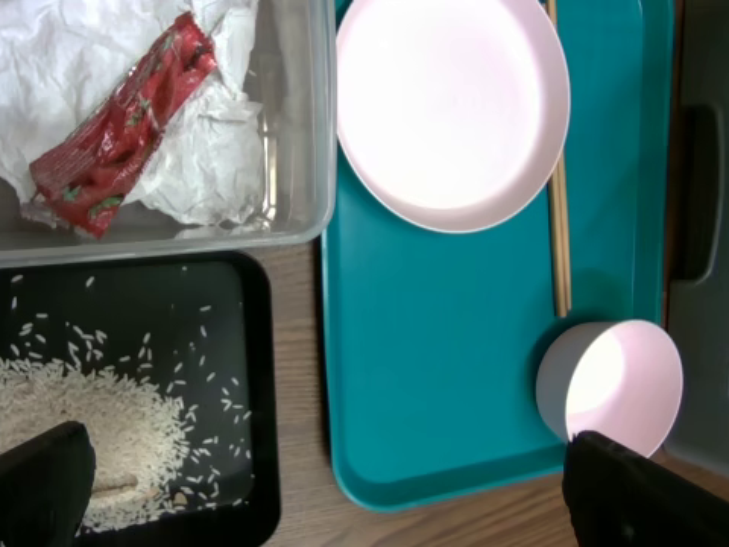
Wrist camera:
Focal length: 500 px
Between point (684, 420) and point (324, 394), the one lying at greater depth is point (684, 420).
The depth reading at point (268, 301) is 0.314 metres.
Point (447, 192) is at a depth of 0.366 metres.
